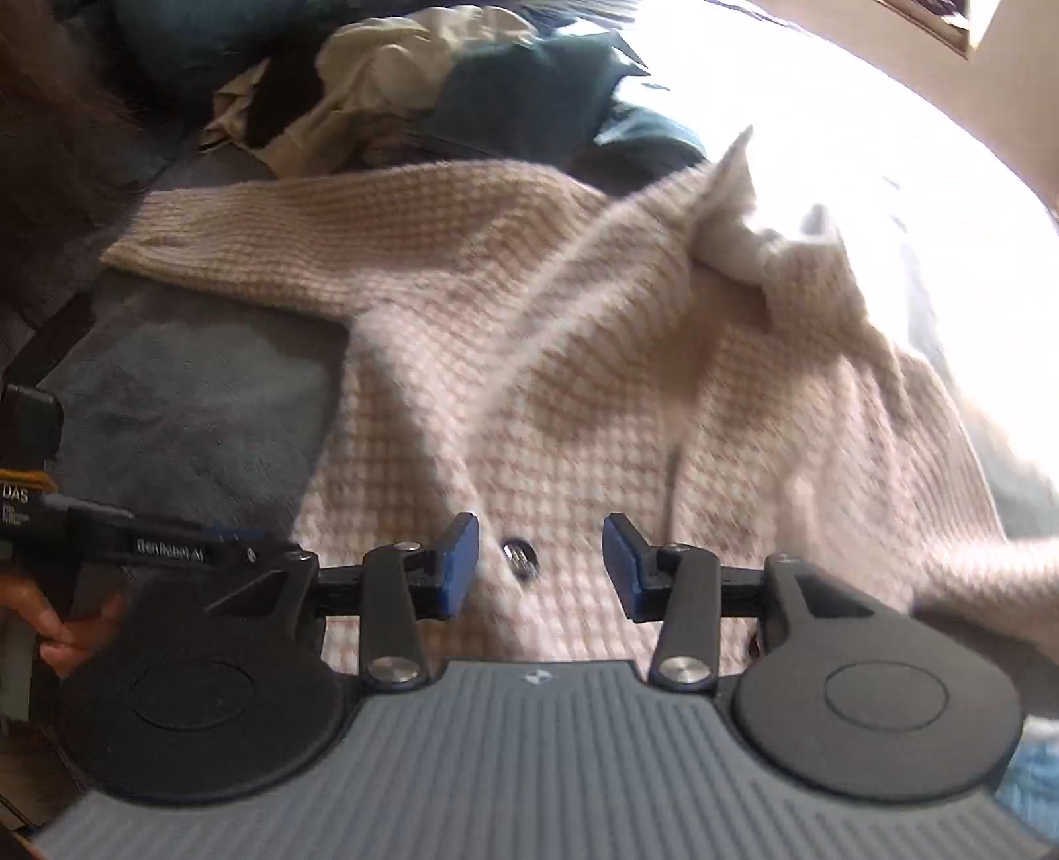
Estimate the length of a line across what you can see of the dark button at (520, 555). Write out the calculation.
Actual span ~ 2.6 cm
Opposite edges: (511, 537), (533, 580)
Apparent span = sqrt((533 - 511)**2 + (580 - 537)**2) = 48 px
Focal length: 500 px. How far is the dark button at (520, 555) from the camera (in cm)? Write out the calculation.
Distance = focal length * actual span / apparent span = 500 * 2.6 / 48 = 27.1 cm
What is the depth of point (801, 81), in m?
0.551
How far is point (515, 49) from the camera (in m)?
0.346
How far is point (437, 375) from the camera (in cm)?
30.2
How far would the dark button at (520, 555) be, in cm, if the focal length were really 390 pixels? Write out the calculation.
Distance = focal length * actual span / apparent span = 390 * 2.6 / 48 = 21.1 cm
